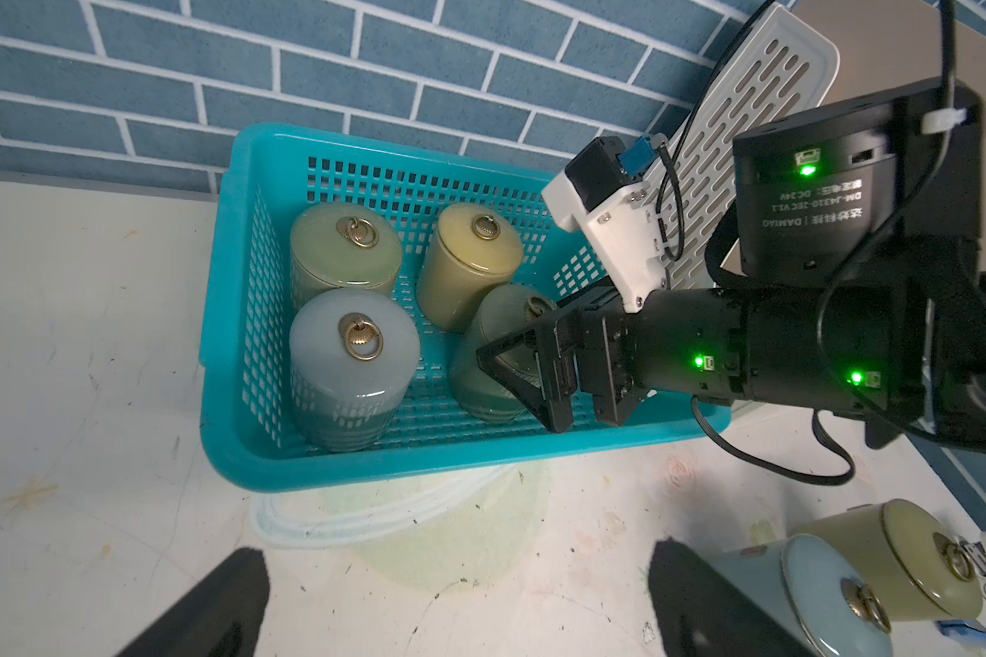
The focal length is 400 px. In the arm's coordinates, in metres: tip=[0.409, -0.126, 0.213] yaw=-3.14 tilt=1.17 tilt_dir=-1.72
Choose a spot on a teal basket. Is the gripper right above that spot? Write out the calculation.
Teal basket: at (296, 168)
Going straight down, the gripper lands at: (346, 621)
Gap right in the picture ≈ -0.099 m
Gap up in the picture ≈ 0.276 m
Picture right, in the arm's axes = (cos(yaw), sin(yaw)) = (cos(-3.14), sin(-3.14)) = (-1.000, -0.002)
Picture up, in the arm's axes = (-sin(yaw), cos(yaw)) = (0.002, -1.000)
Move = gap right * picture right + gap up * picture up = -0.099 * (-1.000, -0.002) + 0.276 * (0.002, -1.000) = (0.100, -0.276) m
New position = tip + move = (0.409, -0.126) + (0.100, -0.276) = (0.509, -0.402) m
Distance to move = sqrt(0.100^2 + (-0.276)^2) = 0.294 m
Lined up (within 0.02 m)? 0.294 >= 0.02, so no
